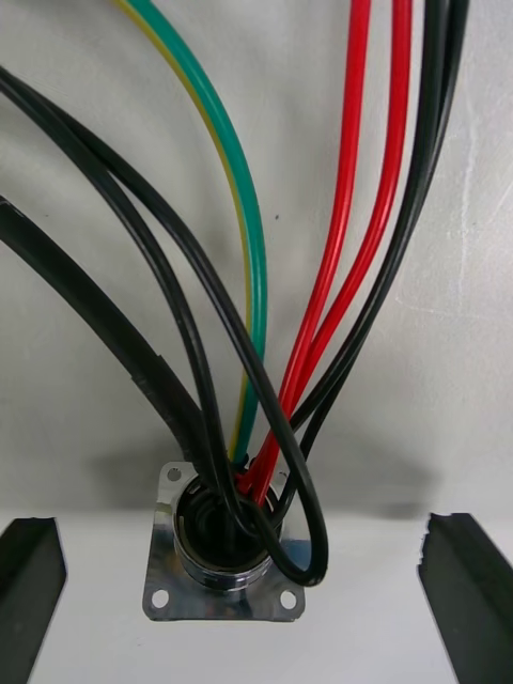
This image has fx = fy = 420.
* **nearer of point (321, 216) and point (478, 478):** point (321, 216)
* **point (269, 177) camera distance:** 7cm
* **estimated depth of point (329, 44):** 6cm
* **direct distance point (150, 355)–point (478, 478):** 8cm
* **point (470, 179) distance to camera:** 7cm
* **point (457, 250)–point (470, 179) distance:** 1cm
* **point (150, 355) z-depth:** 7cm
